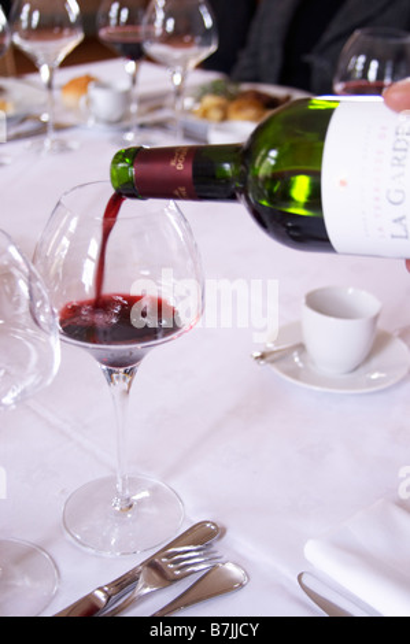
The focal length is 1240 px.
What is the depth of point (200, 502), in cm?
78.5
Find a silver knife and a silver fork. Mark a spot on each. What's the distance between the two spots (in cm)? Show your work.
Silver knife: pixel (133, 574), depth ≈ 71.1 cm
Silver fork: pixel (161, 574), depth ≈ 71.0 cm
Offset in the image plane ≈ 1.6 cm
Depth offset = 71.1 − 71.0 = 0.1 cm
Total distance = √(offset in the image plane² + depth offset²) = √(1.6² + 0.1²) = 1.6 cm
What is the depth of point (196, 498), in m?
0.789
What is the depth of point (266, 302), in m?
1.037
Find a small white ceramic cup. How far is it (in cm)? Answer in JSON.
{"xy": [339, 326], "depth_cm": 88.5}
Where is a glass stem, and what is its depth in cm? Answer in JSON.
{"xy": [121, 414], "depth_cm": 77.0}
